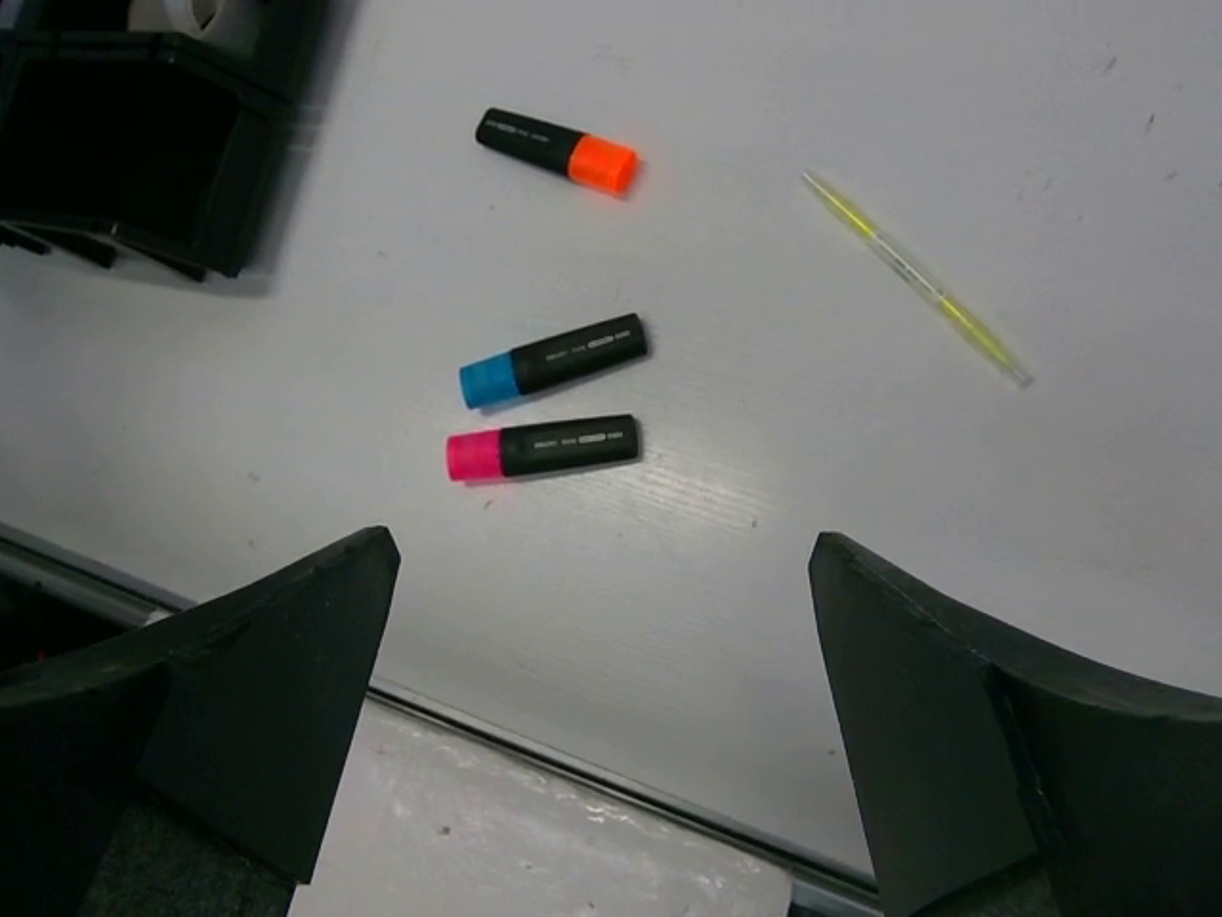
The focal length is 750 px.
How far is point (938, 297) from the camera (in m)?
0.360
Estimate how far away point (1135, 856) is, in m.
0.058
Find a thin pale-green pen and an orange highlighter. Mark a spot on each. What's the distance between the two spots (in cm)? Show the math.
Thin pale-green pen: at (902, 262), depth ≈ 36.8 cm
Orange highlighter: at (587, 161), depth ≈ 41.7 cm
Gap in the image plane ≈ 17.2 cm
Depth gap = 41.7 − 36.8 = 4.9 cm
Straight-line distance = √(gap in the image plane² + depth gap²) = √(17.2² + 4.9²) = 17.9 cm
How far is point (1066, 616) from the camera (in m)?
0.323
